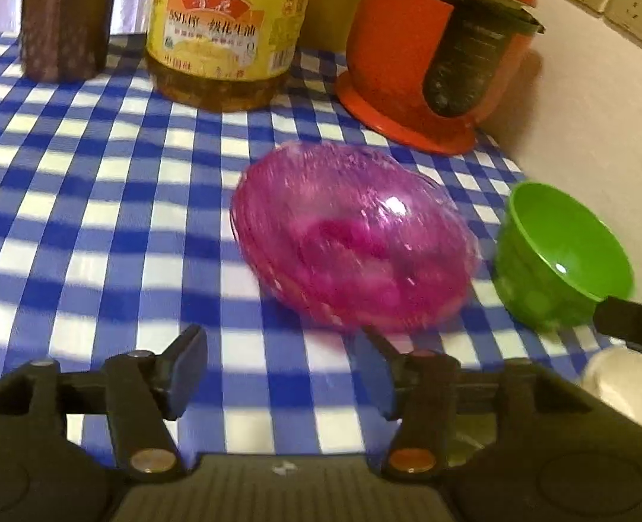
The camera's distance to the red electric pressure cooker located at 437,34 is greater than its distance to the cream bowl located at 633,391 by 3 inches.
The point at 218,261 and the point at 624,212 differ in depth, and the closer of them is the point at 218,261.
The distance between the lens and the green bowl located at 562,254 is 16 inches.
